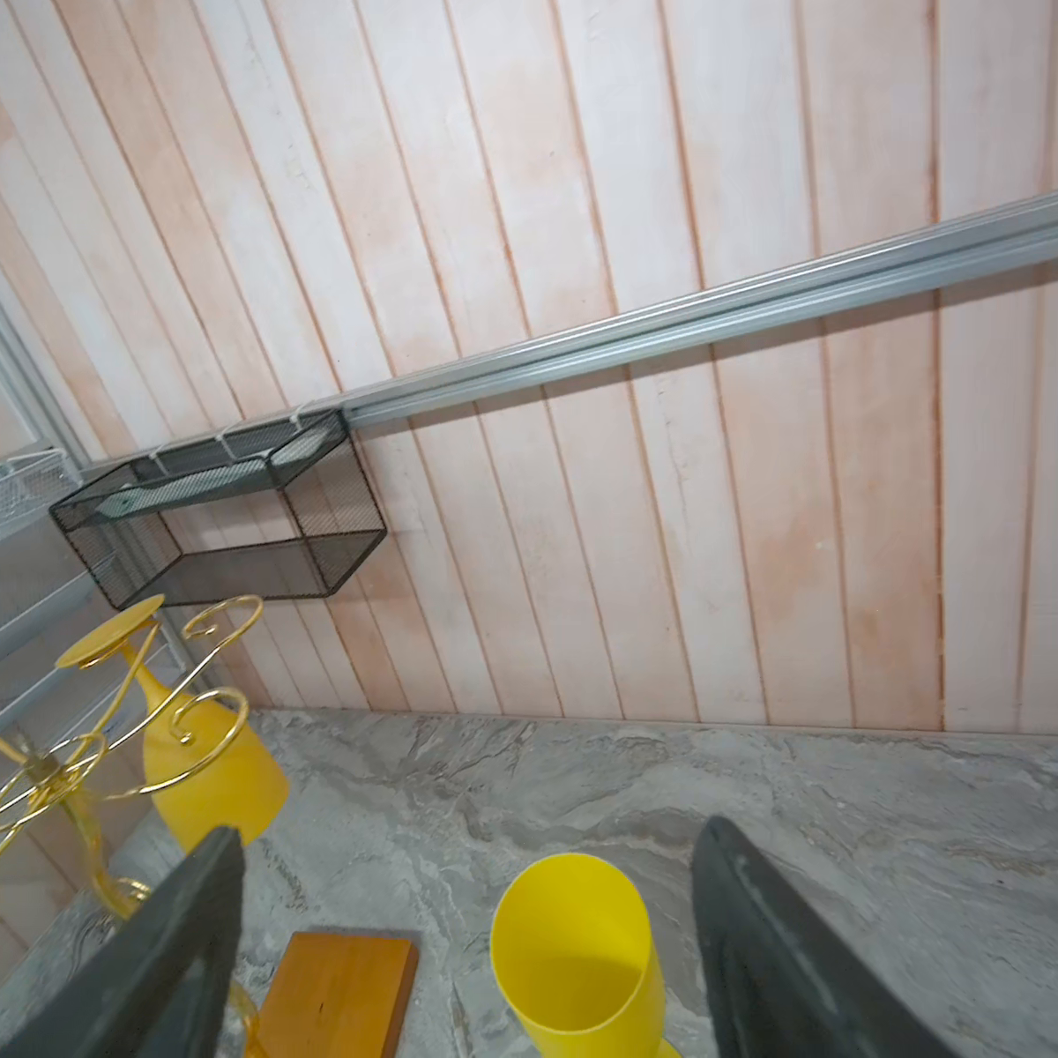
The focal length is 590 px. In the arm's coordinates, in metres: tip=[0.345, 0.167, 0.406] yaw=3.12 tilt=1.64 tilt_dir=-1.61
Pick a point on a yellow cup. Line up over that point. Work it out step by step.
Yellow cup: at (576, 964)
Going straight down, the gripper lands: below the image
Offset right in the image ≈ -0.030 m
Offset up in the image ≈ 0.162 m
Image right, in the arm's axes = (cos(yaw), sin(yaw)) = (cos(3.12), sin(3.12)) = (-1.000, 0.022)
Image up, in the arm's axes = (-sin(yaw), cos(yaw)) = (-0.022, -1.000)
Move = offset right × image right + offset up × image up = -0.030 × (-1.000, 0.022) + 0.162 × (-0.022, -1.000) = (0.026, -0.163) m
Goal = tip + move = (0.345, 0.167) + (0.026, -0.163) = (0.371, 0.004) m
Length of the move = √(0.026² + (-0.163)²) = 0.165 m
Lined up already (within 0.02 m)? 0.165 ≥ 0.02, so no
